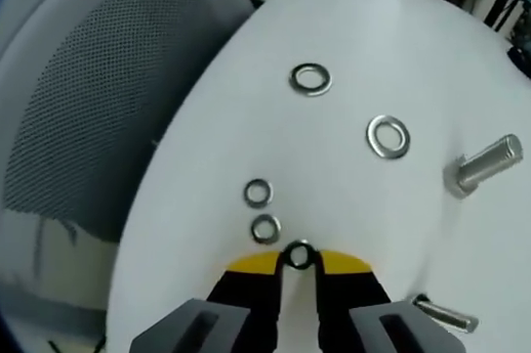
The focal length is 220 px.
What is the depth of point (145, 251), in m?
0.122
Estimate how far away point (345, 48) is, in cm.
18.8
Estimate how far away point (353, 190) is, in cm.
13.7
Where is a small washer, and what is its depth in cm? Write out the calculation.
Location: (264, 218)
Edge pixels: (250, 229), (280, 229)
Span in pixels = 280 - 250 = 30 px
Real span ≈ 1.9 cm
Distance from the camera = focal length × real span / span in pixels = 220 × 1.9 / 30 = 13.9 cm
